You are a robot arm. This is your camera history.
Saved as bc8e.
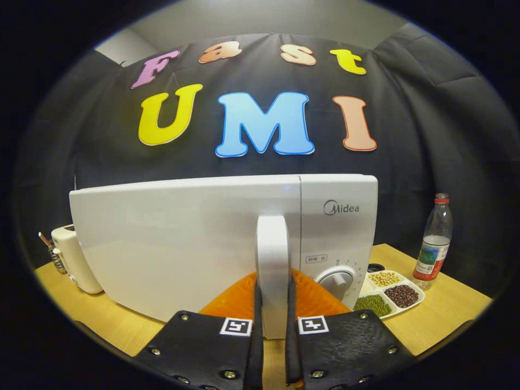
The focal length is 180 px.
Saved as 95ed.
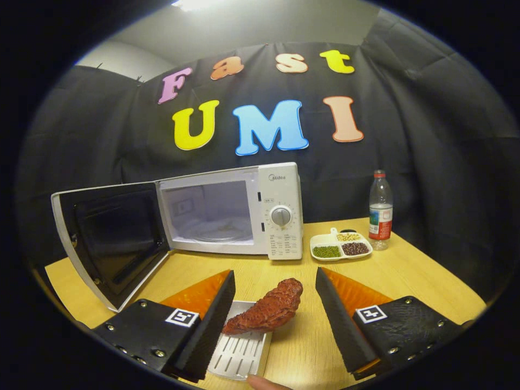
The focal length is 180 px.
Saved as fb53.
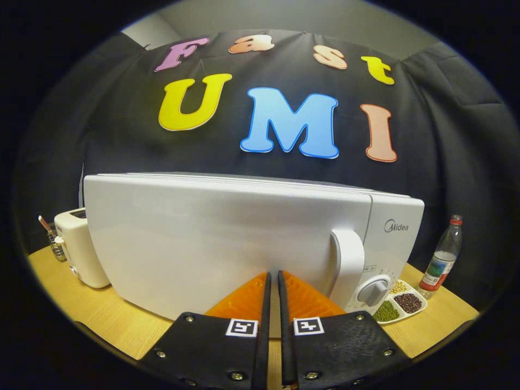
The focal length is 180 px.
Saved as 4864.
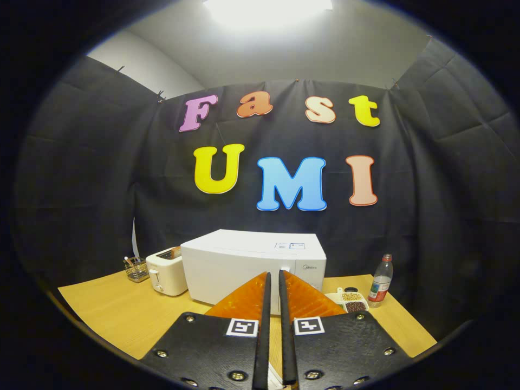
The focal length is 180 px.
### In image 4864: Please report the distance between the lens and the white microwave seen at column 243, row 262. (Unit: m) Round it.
0.40

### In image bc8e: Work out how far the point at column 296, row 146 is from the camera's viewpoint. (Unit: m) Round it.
0.57

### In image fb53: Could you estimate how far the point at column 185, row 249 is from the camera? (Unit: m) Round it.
0.13

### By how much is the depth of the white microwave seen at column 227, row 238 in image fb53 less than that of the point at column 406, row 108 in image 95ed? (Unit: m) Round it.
0.40

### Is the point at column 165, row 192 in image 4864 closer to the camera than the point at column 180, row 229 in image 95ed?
no

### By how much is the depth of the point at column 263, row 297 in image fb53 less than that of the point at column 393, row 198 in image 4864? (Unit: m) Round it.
0.61

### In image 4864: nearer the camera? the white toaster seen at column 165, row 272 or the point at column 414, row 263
white toaster seen at column 165, row 272

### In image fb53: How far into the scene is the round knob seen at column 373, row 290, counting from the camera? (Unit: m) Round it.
0.12

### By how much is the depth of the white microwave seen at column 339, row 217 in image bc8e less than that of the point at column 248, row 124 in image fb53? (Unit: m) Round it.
0.44

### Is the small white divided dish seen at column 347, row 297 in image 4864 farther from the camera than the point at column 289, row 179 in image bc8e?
yes

